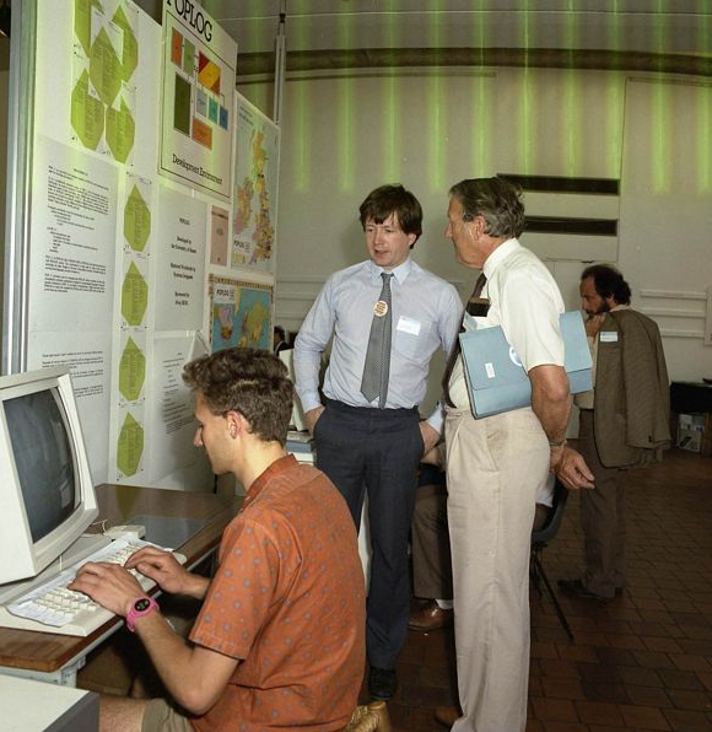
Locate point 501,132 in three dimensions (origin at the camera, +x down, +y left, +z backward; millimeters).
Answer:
(-2741, -1705, -8688)

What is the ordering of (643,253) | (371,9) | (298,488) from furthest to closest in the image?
(643,253), (371,9), (298,488)

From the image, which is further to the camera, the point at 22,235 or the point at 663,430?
the point at 663,430

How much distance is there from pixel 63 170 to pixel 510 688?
1905 millimetres

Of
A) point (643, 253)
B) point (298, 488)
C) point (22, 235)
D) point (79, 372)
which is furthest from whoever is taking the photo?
point (643, 253)

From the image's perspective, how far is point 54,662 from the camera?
121 centimetres

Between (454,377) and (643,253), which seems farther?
(643,253)

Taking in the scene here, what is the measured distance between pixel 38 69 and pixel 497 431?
1561 millimetres

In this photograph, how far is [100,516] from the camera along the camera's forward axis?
2.04 meters

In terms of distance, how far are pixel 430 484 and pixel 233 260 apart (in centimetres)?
140

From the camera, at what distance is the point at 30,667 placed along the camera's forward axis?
1222 mm

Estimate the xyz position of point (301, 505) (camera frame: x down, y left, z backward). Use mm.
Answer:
(233, 91, -1237)

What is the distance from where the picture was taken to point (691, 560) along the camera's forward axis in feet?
14.2

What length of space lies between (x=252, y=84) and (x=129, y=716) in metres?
8.41

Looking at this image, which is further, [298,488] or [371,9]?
[371,9]

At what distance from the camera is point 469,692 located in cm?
208

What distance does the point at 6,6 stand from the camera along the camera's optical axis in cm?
216

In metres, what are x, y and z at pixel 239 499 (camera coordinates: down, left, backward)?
(0.42, 0.37, -2.36)

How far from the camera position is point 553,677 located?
281 cm

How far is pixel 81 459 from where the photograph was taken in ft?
5.77

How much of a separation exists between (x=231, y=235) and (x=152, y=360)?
876mm

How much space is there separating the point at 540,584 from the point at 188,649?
298cm

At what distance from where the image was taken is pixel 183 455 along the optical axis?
3.12 metres
